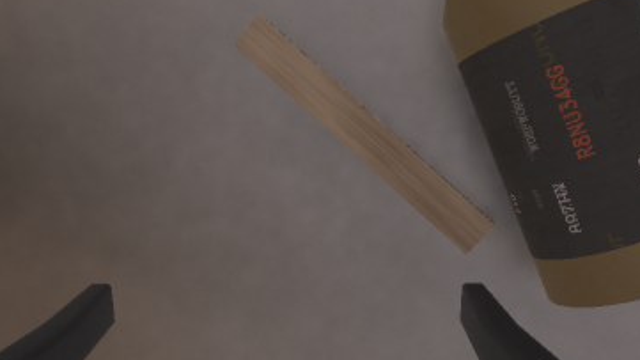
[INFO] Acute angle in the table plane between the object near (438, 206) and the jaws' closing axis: 41°
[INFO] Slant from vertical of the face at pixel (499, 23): 58°
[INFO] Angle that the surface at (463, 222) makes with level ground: 0°
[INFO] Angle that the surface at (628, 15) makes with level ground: 40°
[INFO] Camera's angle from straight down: 13°
